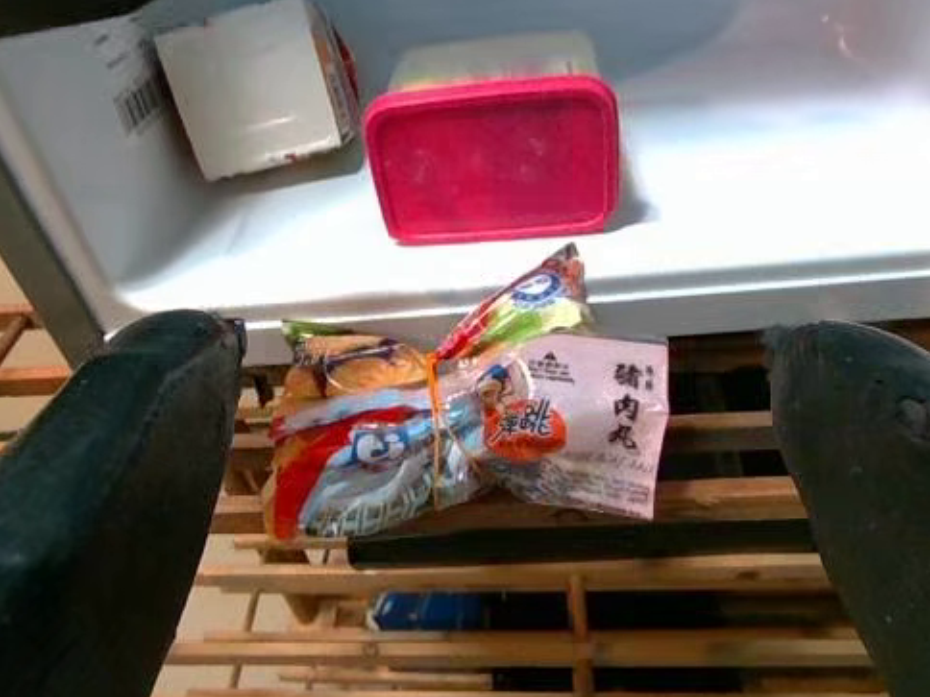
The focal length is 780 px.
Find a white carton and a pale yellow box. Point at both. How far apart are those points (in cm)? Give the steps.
White carton: pixel (258, 81), depth ≈ 33.4 cm
Pale yellow box: pixel (490, 56), depth ≈ 31.2 cm
Gap in the image plane ≈ 9.9 cm
Depth gap = 33.4 - 31.2 = 2.2 cm
Distance = sqrt(gap in the image plane^2 + depth gap^2) = sqrt(9.9^2 + 2.2^2) = 10.1 cm
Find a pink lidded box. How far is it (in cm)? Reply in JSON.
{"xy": [494, 158], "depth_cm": 29.0}
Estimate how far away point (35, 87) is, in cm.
26.2
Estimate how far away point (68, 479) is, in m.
0.061
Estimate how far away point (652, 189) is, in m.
0.314
